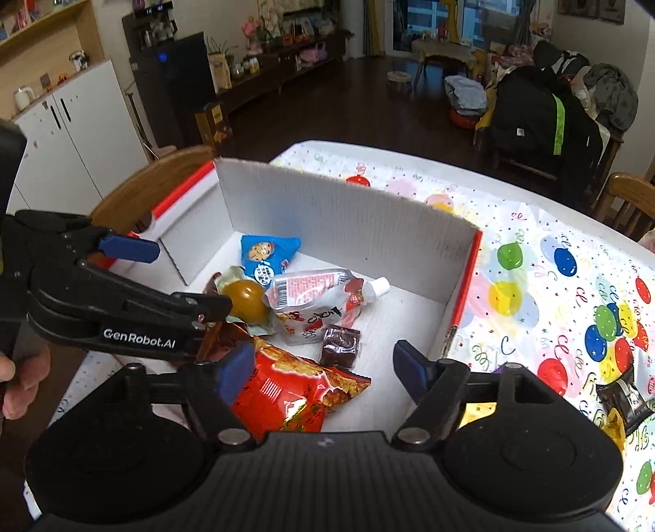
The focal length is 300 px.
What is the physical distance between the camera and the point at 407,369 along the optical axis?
114 mm

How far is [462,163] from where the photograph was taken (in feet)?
5.589

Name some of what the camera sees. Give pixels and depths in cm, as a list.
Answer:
- dark block [341, 346]: 24.1 cm
- balloon-print tablecloth [553, 287]: 29.2 cm
- red chip bag [295, 393]: 19.3 cm

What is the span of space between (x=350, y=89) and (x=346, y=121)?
0.832 metres

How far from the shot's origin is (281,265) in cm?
30.3

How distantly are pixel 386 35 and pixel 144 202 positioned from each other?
468.9 cm

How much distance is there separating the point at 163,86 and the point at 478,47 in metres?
3.899

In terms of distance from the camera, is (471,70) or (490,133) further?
(471,70)

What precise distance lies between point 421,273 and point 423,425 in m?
0.230

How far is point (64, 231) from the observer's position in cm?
13.8

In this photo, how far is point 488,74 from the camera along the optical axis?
235.2 centimetres

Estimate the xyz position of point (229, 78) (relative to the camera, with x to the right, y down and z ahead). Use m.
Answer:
(-0.744, -1.536, 1.990)

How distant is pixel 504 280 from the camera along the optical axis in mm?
305

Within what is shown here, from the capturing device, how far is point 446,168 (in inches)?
17.45

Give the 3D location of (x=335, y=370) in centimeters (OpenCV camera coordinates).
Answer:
(0.9, 7.3, 22.4)

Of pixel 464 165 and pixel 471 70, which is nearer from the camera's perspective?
pixel 464 165

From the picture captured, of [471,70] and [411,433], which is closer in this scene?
[411,433]

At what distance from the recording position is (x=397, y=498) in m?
0.039
